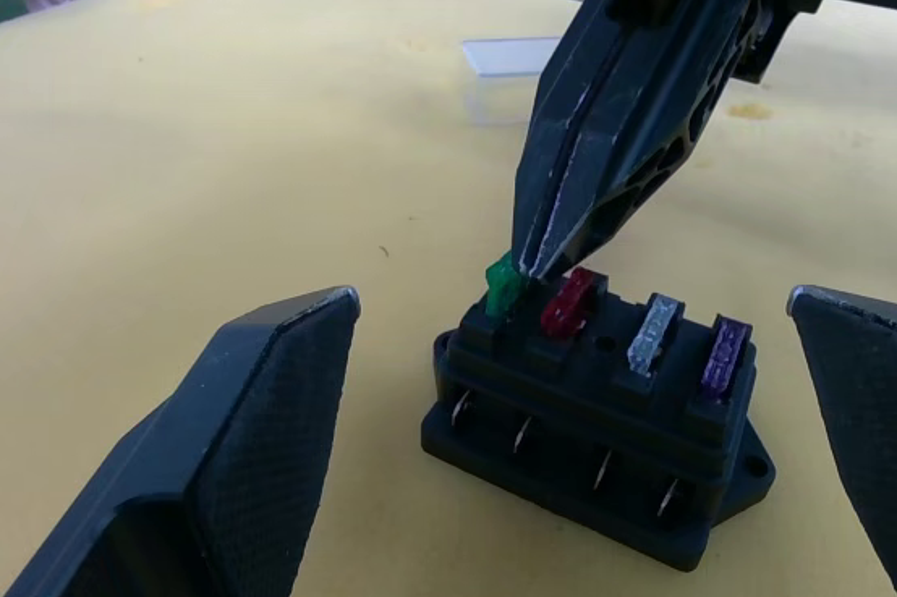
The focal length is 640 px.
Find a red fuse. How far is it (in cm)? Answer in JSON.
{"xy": [564, 319], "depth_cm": 13.1}
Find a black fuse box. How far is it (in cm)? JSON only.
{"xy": [629, 453], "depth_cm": 12.6}
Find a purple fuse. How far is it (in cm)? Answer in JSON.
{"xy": [732, 332], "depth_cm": 12.9}
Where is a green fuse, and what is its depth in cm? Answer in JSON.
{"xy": [505, 283], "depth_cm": 13.7}
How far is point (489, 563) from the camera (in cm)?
12.7
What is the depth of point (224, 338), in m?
0.076
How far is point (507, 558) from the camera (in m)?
0.128
